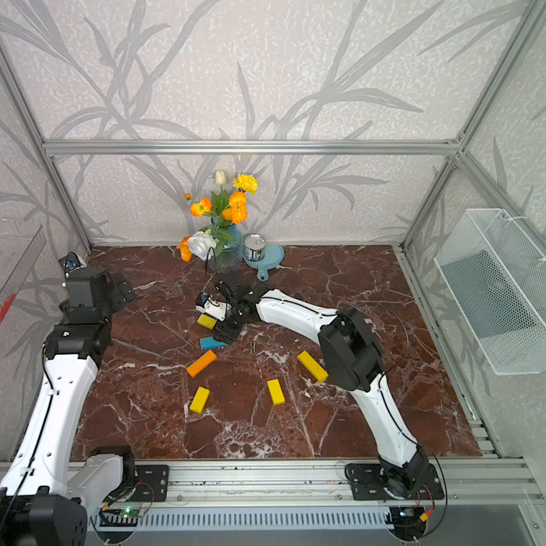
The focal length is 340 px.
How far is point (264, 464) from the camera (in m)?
0.78
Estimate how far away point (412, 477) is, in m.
0.64
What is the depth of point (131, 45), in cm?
78.9
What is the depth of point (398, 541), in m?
0.69
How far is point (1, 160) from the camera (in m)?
0.83
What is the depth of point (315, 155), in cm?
101.3
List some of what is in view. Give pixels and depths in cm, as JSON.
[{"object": "orange block", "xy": [199, 365], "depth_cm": 93.1}, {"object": "metal tin can", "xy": [255, 243], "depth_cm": 116.2}, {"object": "aluminium front rail", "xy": [485, 483], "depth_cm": 76.8}]
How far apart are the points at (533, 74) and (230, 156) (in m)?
0.74
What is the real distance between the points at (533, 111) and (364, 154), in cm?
37.9
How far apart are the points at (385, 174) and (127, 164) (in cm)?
81.1
